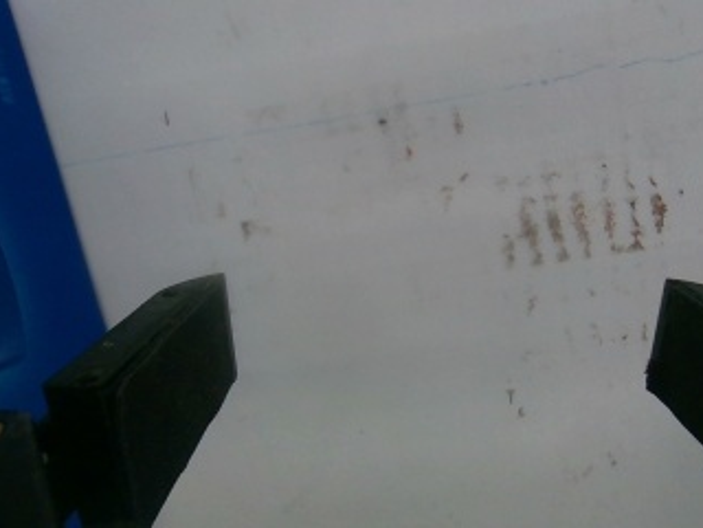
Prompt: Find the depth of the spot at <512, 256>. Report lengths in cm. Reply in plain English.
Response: The distance between the lens and the spot at <512, 256> is 20.6 cm.

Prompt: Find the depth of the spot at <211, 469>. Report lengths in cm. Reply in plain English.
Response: The distance between the lens and the spot at <211, 469> is 24.5 cm.

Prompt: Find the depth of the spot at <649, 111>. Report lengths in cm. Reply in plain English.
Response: The distance between the lens and the spot at <649, 111> is 18.8 cm.

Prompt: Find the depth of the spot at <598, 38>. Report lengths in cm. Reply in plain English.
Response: The distance between the lens and the spot at <598, 38> is 18.6 cm.

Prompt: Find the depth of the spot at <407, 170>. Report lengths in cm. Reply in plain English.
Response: The distance between the lens and the spot at <407, 170> is 20.5 cm.

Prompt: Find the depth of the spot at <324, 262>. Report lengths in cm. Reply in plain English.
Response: The distance between the lens and the spot at <324, 262> is 21.7 cm.

